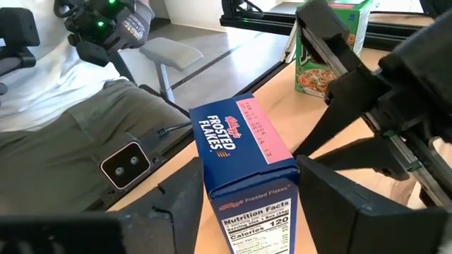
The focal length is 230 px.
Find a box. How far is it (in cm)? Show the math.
Position in the image: (250, 165)
Edge pixels: (206, 186), (296, 167)
Size in the image = √((296 - 206)² + (186 - 167)²) = 92 px
Physical size ≈ 3.9 cm
Distance from the camera = focal length · physical size / size in the image = 230 · 3.9 / 92 = 9.8 cm
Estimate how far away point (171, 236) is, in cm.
6.1
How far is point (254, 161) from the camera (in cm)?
10.2
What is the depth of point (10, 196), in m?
0.52
